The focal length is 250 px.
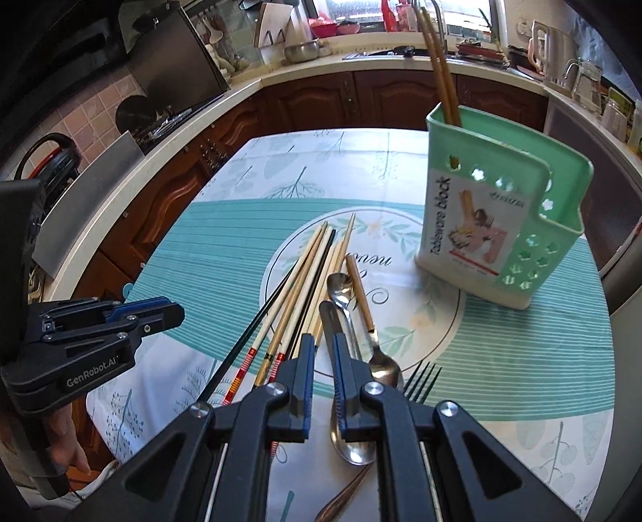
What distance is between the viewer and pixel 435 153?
12.1cm

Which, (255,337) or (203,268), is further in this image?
(203,268)

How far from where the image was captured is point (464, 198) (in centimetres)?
12.7

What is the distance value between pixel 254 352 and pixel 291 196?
0.683 feet

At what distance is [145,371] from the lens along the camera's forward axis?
21.2cm

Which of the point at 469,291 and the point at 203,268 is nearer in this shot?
the point at 469,291

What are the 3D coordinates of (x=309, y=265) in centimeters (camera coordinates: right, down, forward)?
(-1.2, -1.1, 23.8)

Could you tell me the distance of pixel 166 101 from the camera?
0.66 m

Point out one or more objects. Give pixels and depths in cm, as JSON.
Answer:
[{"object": "spoons", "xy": [349, 317], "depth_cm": 19.6}, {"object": "black fork", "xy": [421, 382], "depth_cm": 15.9}, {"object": "white counter", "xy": [146, 175], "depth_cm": 37.6}, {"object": "green utensil holder", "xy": [502, 217], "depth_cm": 11.8}]

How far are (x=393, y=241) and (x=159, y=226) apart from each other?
1.585 feet

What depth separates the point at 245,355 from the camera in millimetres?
202

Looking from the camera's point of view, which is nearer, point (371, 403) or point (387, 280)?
point (371, 403)

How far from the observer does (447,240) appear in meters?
0.17

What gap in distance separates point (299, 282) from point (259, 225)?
0.367 feet

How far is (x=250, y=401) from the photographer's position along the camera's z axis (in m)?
0.07

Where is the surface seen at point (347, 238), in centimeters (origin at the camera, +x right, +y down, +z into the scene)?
(2.6, -3.8, 24.8)

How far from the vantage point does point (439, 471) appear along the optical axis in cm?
5.0

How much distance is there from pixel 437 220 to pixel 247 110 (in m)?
0.79
